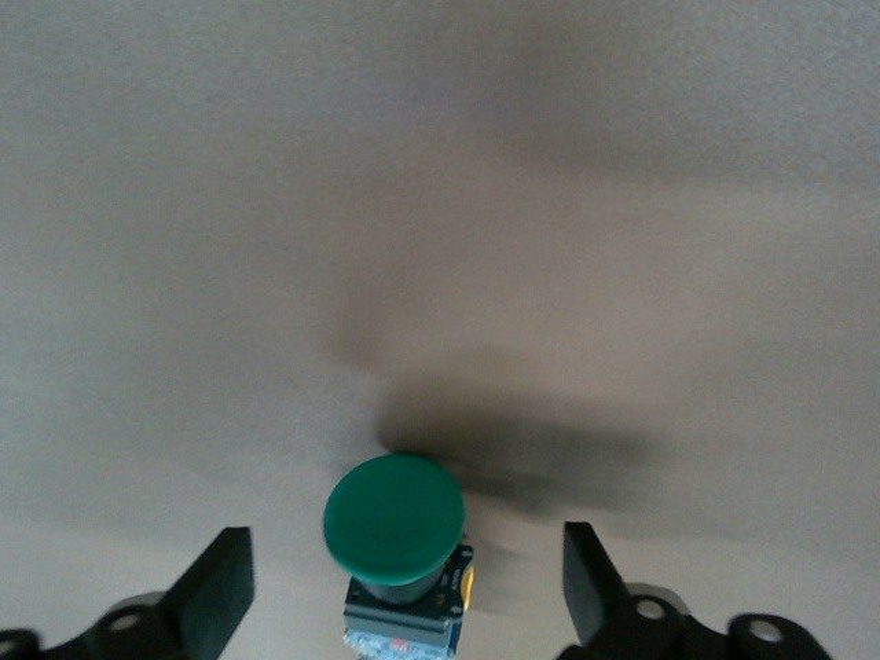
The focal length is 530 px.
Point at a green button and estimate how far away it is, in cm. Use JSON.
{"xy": [395, 512], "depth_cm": 14.3}
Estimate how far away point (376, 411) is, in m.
0.15
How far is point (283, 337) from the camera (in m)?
0.14
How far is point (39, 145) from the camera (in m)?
0.12
